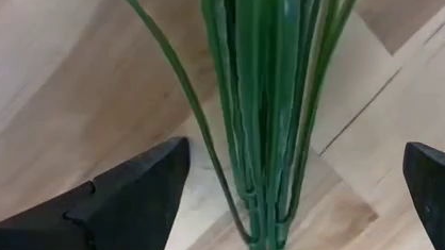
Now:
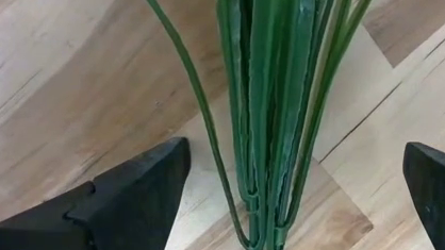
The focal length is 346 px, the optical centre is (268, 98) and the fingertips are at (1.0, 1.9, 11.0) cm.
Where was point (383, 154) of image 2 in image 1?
[385, 143]
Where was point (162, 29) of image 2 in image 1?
[147, 31]
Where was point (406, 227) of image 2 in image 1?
[411, 216]
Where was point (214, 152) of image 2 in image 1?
[210, 152]
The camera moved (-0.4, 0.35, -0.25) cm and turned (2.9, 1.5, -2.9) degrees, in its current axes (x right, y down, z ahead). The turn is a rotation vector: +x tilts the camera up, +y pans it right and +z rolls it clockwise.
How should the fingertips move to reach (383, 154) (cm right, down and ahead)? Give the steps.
Match in image 1: (385, 143)
Lens distortion: small
Corrected for the turn = (385, 143) rotated by (-2.9, -1.5, 2.9) degrees = (373, 166)
Parallax in y = 166 - 154 = 12 px
Pixels from centre = 166 - 98 = 68 px
Depth = (focal length × move down - pixels from centre × move ahead) / parallax = (346 × 0.35 - 68 × (-0.25)) / 12 = (121.1 - (-17)) / 12 = 138.1 / 12 = 11.5 cm
Right of the camera = (x - centre x) × depth / focal length = (383 - 268) × 11.5 / 346 = 3.8 cm
Down from the camera = (y - centre y) × depth / focal length = (154 - 98) × 11.5 / 346 = 1.9 cm
From the fingertips = (right, down, depth) - fingertips = (3.8, 1.9, 11.5) - (1.0, 1.9, 11.0) = (2.8, 0.0, 0.5) cm
Between the fingers? maybe
